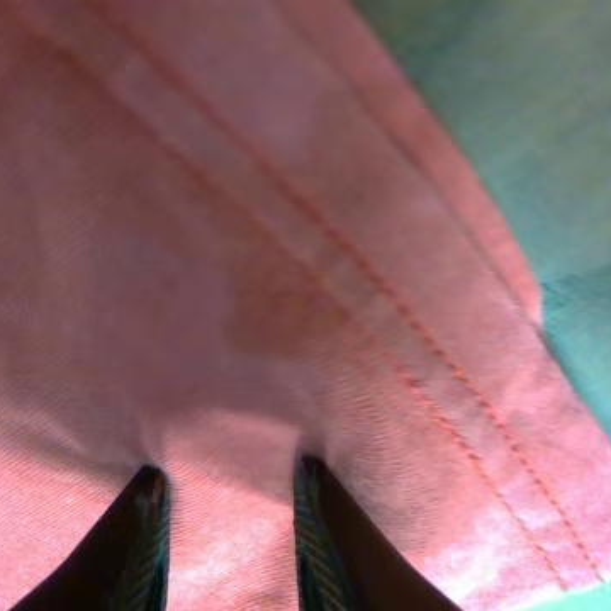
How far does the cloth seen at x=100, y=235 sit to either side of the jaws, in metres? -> Maybe 0.017 m to the left.
